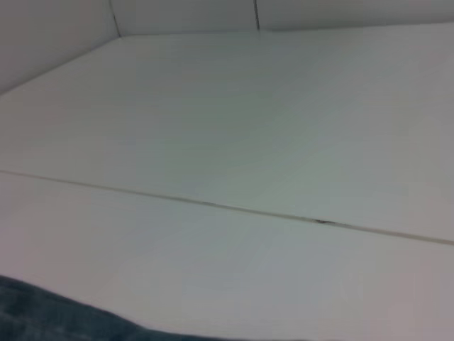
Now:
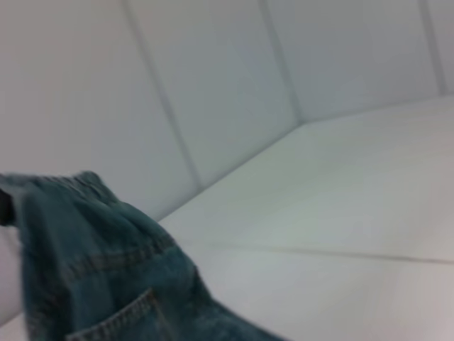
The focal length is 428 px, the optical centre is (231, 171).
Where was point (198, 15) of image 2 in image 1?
out of view
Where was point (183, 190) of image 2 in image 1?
out of view
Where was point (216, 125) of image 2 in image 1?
[13, 22]
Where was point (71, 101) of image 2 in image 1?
out of view
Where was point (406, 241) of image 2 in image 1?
[190, 182]
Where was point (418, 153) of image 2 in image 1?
[225, 89]
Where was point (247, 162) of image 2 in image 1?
[54, 72]
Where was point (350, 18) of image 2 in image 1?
out of view
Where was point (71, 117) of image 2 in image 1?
out of view
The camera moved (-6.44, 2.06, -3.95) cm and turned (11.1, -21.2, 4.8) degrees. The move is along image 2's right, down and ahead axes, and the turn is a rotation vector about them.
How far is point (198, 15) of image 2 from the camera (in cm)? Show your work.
Match in image 1: out of view, so can't triangulate
Estimated depth ≈ 99.4 cm
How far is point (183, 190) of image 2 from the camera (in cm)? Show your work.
Match in image 1: out of view, so can't triangulate
Estimated depth ≈ 97.4 cm
